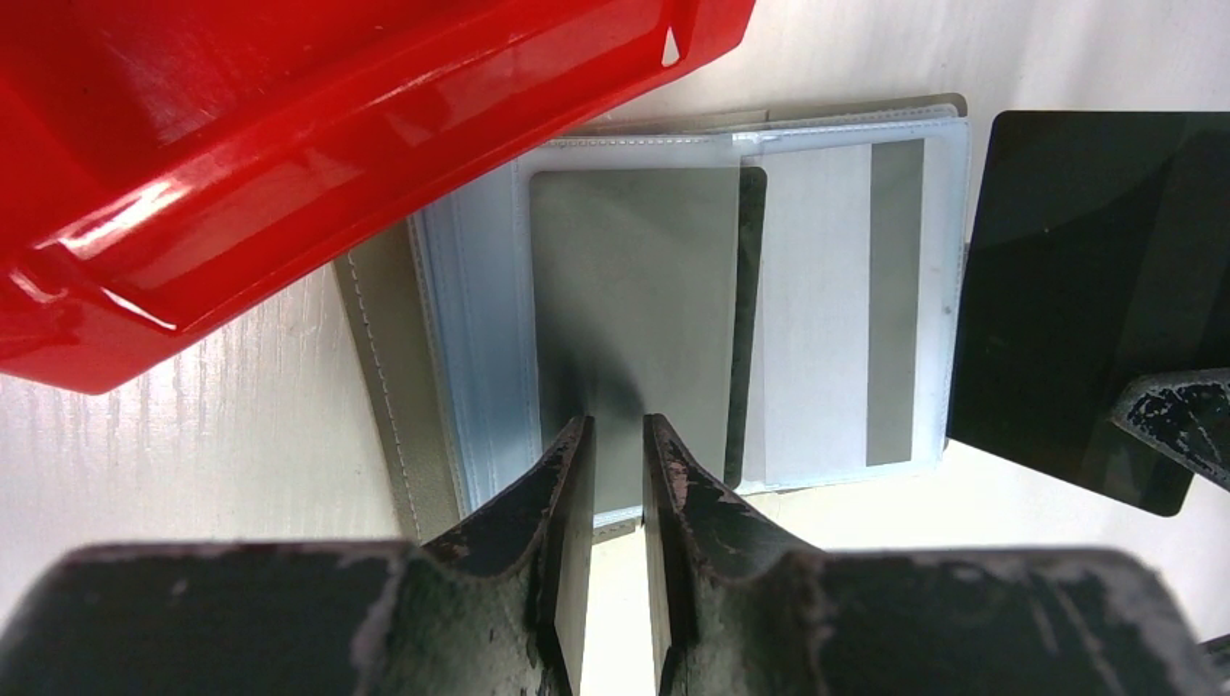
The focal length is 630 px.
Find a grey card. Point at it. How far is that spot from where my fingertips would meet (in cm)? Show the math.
Where the fingertips would meet: at (616, 428), depth ≈ 14.9 cm
Grey card: at (634, 228), depth ≈ 13.6 cm
Ahead = object depth − fingertip depth = 13.6 − 14.9 = -1.3 cm
Right of the fingertips ≈ 0.4 cm
Down from the fingertips ≈ -4.5 cm
Distance = √(ahead² + right² + down²) = √((-1.3)² + 0.4² + (-4.5)²) = 4.7 cm
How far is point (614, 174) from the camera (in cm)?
13.1
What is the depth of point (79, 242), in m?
0.071
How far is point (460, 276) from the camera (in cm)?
12.6
